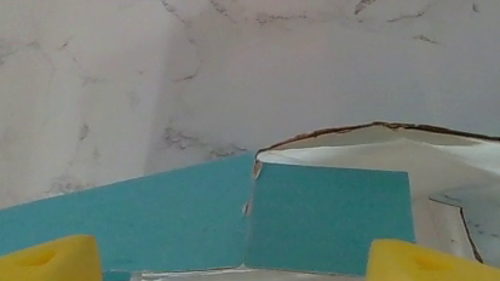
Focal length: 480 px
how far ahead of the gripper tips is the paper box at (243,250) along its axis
2.6 cm

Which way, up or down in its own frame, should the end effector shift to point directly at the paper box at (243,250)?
down

